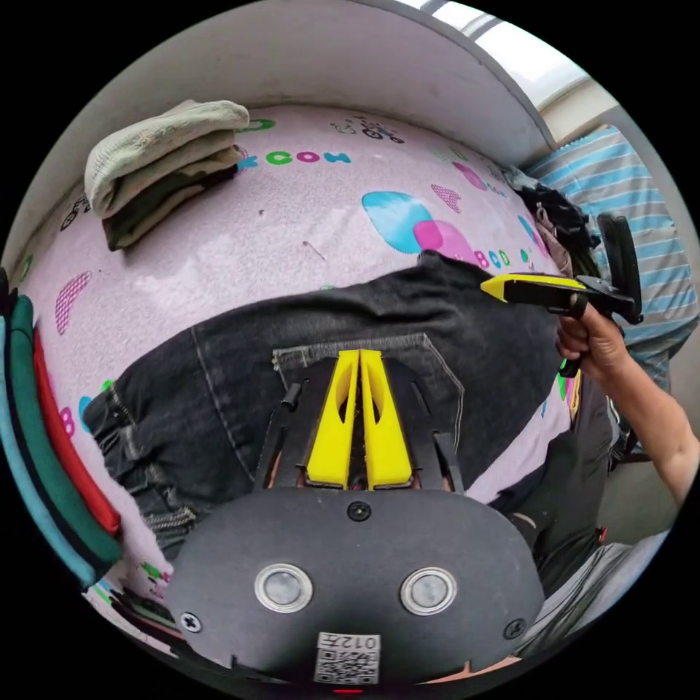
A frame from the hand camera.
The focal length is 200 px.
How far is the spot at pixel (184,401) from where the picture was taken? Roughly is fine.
Its depth is about 12cm.
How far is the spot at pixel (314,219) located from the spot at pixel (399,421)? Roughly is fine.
approx 25cm
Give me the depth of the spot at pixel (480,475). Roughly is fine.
Depth: 21cm.
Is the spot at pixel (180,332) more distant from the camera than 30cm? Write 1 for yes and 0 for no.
0
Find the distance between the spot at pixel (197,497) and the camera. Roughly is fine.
It's about 12cm away.
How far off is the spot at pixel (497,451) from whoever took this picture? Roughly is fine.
Roughly 24cm from the viewpoint.
